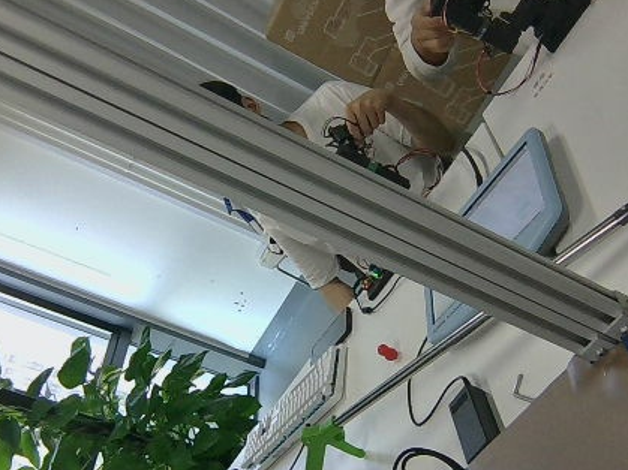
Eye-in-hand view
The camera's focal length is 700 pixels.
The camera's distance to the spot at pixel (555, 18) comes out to 44 inches.
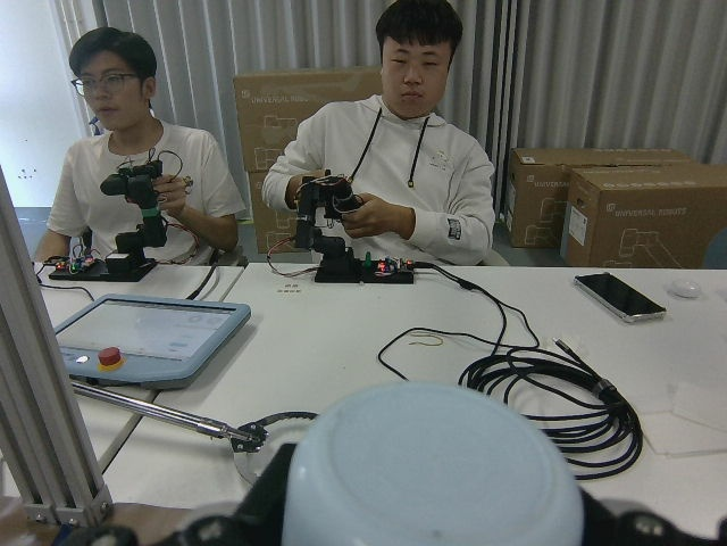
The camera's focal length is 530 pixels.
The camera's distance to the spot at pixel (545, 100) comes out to 120 inches.
